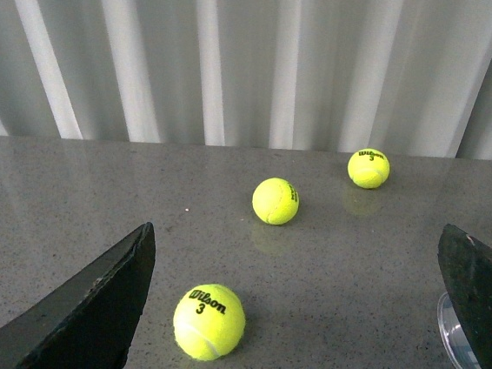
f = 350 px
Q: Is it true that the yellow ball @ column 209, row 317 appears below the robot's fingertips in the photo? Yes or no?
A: yes
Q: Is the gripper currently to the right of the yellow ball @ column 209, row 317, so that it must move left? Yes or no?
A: yes
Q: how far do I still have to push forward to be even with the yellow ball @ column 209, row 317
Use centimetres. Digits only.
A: 12.4
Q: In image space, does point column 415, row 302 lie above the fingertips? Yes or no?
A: no
